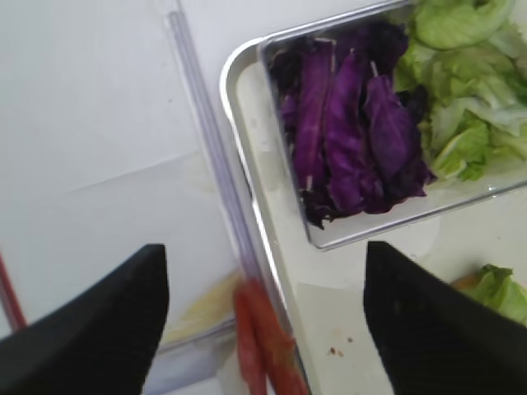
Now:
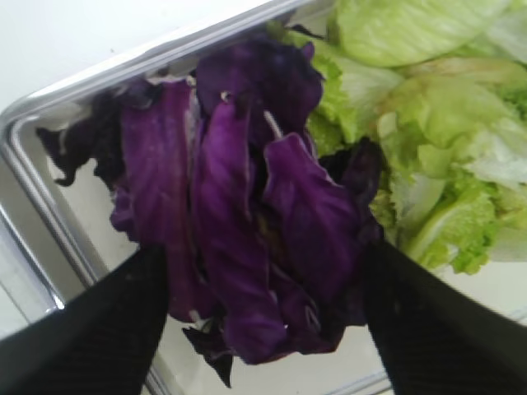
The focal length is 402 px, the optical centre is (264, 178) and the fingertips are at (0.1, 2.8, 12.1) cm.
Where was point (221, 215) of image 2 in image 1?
[340, 115]
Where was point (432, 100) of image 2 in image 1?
[460, 60]
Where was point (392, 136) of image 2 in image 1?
[438, 75]
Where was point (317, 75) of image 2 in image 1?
[406, 38]
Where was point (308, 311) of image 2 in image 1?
[376, 185]
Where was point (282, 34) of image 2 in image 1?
[389, 19]
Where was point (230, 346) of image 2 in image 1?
[331, 196]
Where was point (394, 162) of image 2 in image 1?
[436, 93]
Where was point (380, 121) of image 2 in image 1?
[433, 65]
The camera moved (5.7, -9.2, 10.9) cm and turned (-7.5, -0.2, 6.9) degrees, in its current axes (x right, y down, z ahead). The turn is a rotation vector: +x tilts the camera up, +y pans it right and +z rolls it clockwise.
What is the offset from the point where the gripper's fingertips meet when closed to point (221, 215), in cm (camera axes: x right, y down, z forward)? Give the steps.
In image 1: (340, 115)
Lens distortion: small
Without the rotation = (340, 115) rotated by (7.5, 0.2, -6.9) degrees = (332, 51)
Shift in y = 51 − 215 = -164 px
Pixels from centre = 51 − 178 = -127 px
Depth = (focal length × move down − pixels from centre × move ahead) / shift = (402 × (-9.2) − (-127) × 10.9) / (-164) = (-3698.4 − (-1384.3)) / (-164) = -2314.1 / (-164) = 14.1 cm
Right of the camera = (x − centre x) × depth / focal length = (221 − 264) × 14.1 / 402 = -1.5 cm
Down from the camera = (y − centre y) × depth / focal length = (215 − 178) × 14.1 / 402 = 1.3 cm
From the fingertips = (right, down, depth) − fingertips = (-1.5, 1.3, 14.1) − (0.1, 2.8, 12.1) = (-1.6, -1.5, 2.0) cm
Between the fingers? no
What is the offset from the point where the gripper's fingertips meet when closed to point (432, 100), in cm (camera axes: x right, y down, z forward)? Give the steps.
In image 1: (460, 60)
Lens distortion: small
Without the rotation = (460, 60) rotated by (7.5, 0.2, -6.9) degrees = (453, -25)
Shift in y = -25 − 100 = -125 px
Pixels from centre = -25 − 178 = -203 px
Depth = (focal length × move down − pixels from centre × move ahead) / shift = (402 × (-9.2) − (-203) × 10.9) / (-125) = (-3698.4 − (-2212.7)) / (-125) = -1485.7 / (-125) = 11.9 cm
Right of the camera = (x − centre x) × depth / focal length = (432 − 264) × 11.9 / 402 = 5.0 cm
Down from the camera = (y − centre y) × depth / focal length = (100 − 178) × 11.9 / 402 = -2.3 cm
From the fingertips = (right, down, depth) − fingertips = (5.0, -2.3, 11.9) − (0.1, 2.8, 12.1) = (4.9, -5.1, -0.2) cm
Between the fingers? no
